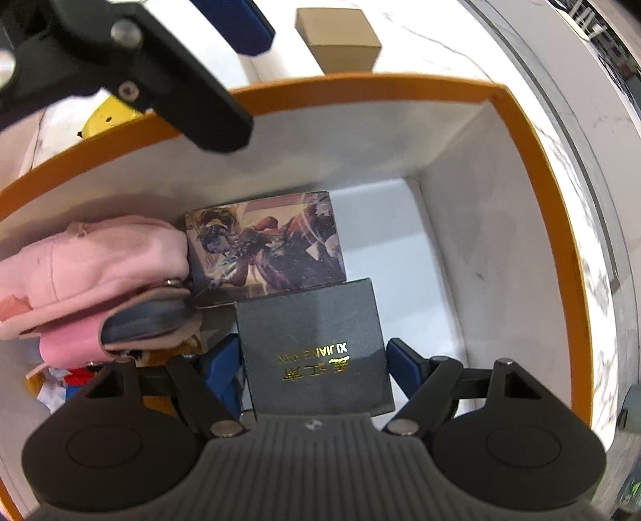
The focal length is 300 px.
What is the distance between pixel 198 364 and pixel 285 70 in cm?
22.3

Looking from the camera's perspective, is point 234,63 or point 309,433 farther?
point 234,63

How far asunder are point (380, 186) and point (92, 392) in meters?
0.210

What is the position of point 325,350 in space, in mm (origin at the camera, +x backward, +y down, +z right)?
(-120, 32, 1)

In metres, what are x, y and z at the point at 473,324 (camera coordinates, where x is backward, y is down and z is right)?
(-0.188, 0.035, 0.104)

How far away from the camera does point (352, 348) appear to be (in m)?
0.121

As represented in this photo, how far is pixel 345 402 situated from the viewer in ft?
0.386

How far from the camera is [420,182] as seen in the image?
211mm

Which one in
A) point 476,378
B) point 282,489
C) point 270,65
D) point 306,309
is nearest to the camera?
point 282,489

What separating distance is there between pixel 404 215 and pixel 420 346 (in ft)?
0.311

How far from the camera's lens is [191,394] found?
6.9 centimetres

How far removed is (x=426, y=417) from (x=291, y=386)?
6.7 cm

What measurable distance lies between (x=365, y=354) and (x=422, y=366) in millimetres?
30

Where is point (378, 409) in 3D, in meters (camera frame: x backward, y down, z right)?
(-0.119, 0.059, 0.024)

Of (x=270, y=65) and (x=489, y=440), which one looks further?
(x=270, y=65)

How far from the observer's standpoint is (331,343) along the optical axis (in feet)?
0.396

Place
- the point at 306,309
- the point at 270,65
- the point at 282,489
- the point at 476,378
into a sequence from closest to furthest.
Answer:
1. the point at 282,489
2. the point at 476,378
3. the point at 306,309
4. the point at 270,65

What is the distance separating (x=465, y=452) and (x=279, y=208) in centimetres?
15.3

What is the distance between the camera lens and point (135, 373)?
0.238 feet

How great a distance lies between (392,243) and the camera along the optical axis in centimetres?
20.8

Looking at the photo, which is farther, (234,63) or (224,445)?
(234,63)

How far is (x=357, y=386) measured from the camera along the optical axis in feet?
0.391

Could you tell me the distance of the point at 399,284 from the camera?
206mm
